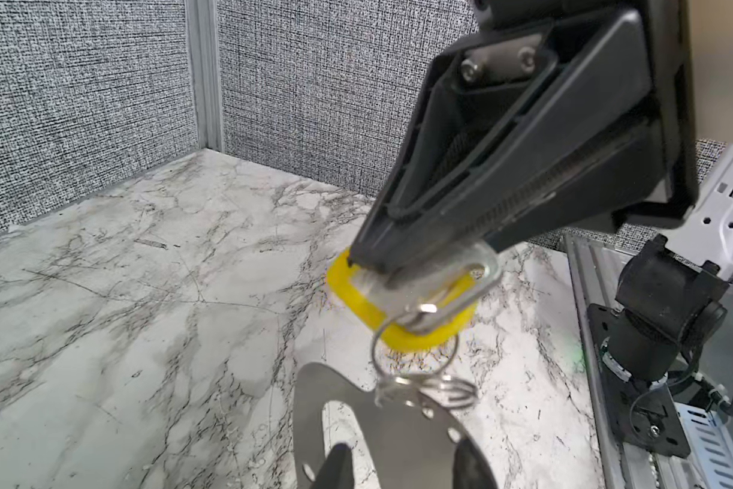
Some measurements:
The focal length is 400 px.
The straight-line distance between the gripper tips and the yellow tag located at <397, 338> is 3.5 cm.
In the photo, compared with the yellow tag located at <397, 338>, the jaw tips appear lower.
